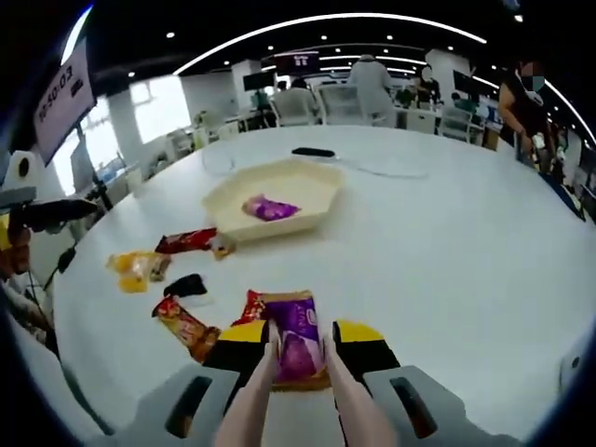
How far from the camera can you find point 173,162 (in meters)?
3.607

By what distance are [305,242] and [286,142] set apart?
1.699 ft

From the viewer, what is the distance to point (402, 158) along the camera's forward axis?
40.7 centimetres

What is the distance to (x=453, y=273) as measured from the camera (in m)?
0.155

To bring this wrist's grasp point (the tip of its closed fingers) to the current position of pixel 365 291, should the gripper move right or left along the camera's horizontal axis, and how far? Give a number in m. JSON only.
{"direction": "right", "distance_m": 0.045}

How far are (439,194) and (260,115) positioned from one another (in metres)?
3.928

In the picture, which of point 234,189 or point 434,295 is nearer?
point 434,295

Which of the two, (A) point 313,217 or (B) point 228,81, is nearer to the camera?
(A) point 313,217

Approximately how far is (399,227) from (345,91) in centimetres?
158.8

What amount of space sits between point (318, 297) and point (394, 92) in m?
3.184

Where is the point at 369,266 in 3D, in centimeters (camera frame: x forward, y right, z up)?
(18.3, 6.6, -3.5)

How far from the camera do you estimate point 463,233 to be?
0.194 meters

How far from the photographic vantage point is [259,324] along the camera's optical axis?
0.095 meters

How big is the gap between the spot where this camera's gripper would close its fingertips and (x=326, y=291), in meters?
0.042

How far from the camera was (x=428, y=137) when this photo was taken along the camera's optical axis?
621 millimetres

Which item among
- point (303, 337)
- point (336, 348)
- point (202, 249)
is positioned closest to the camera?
point (336, 348)

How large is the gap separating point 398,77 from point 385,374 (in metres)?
6.190

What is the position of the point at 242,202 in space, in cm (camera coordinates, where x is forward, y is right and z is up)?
(30.3, -9.4, 4.6)

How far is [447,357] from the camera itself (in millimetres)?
96

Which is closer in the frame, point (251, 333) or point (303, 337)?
point (251, 333)

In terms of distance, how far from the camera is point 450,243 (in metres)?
0.186

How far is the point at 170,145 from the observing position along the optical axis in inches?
134.60

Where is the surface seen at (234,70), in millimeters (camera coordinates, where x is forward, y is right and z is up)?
(4133, -1988, 4767)

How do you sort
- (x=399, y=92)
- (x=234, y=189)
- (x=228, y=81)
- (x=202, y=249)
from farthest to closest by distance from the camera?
(x=228, y=81) > (x=399, y=92) > (x=234, y=189) > (x=202, y=249)

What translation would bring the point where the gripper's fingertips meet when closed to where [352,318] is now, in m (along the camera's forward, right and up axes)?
(0.016, 0.030, -0.015)

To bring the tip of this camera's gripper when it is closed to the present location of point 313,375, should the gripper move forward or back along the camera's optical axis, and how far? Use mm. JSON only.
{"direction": "back", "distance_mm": 30}

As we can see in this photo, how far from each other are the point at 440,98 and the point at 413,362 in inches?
165.60
